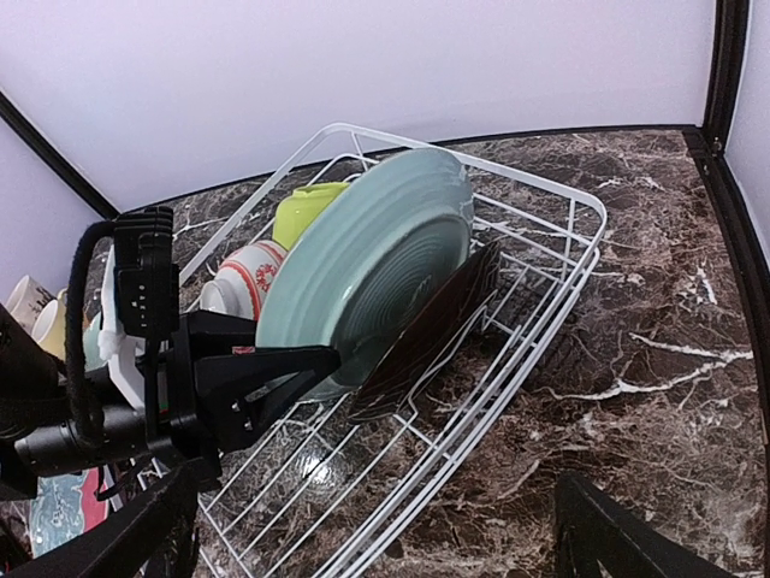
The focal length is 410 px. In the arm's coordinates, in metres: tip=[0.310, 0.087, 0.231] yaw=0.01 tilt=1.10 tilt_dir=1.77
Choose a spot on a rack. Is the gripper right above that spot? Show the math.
Rack: pixel (314, 500)
Going straight down, the gripper lands at: (484, 526)
Gap right in the image ~ -0.143 m
Gap up in the image ~ 0.028 m
Image right, in the arm's axes = (cos(yaw), sin(yaw)) = (cos(0.01), sin(0.01)) = (1.000, 0.010)
Image up, in the arm's axes = (-sin(yaw), cos(yaw)) = (-0.010, 1.000)
Move = gap right * image right + gap up * image up = -0.143 * (1.000, 0.010) + 0.028 * (-0.010, 1.000) = (-0.143, 0.027) m
New position = tip + move = (0.310, 0.087) + (-0.143, 0.027) = (0.167, 0.114) m
Length of the move = sqrt((-0.143)**2 + 0.027**2) = 0.146 m
Lined up (within 0.02 m)? 0.146 >= 0.02, so no
